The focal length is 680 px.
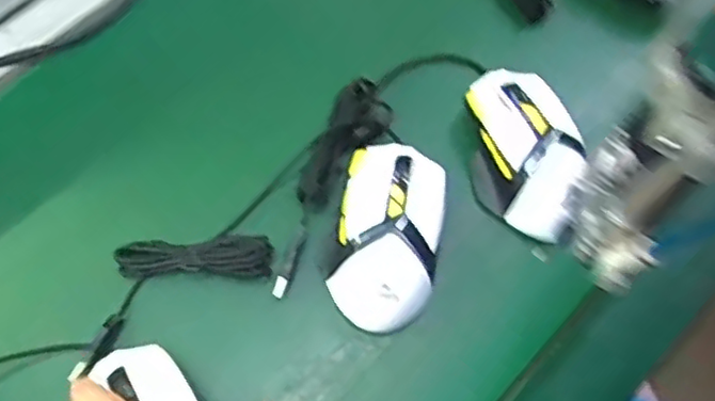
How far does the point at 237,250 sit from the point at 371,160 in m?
0.105

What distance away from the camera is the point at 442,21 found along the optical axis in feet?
2.763

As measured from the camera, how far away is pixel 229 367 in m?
0.417

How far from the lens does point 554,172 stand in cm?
44.0

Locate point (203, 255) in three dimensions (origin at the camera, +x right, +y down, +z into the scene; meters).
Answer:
(-0.099, 0.035, 0.434)

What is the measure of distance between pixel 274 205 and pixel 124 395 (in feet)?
0.494

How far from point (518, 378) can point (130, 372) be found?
235 mm

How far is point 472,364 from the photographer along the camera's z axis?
0.426 m

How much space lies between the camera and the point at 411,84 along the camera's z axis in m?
0.481

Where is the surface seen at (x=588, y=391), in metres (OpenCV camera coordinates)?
(0.143, 0.119, 0.419)

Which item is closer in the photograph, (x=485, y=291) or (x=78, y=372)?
(x=78, y=372)

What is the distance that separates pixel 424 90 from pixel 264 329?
0.200 meters

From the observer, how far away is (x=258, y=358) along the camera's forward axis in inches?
16.48

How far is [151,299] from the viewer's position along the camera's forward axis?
0.428 metres

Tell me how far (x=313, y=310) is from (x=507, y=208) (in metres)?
0.146

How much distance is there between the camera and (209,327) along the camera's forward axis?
16.63 inches

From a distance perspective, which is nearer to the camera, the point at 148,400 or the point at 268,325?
the point at 148,400

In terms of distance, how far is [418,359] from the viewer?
426mm

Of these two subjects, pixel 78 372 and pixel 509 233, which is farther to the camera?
pixel 509 233

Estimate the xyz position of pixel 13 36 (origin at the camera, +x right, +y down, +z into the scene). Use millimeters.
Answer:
(-261, -124, 512)

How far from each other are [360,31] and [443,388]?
1.958 ft
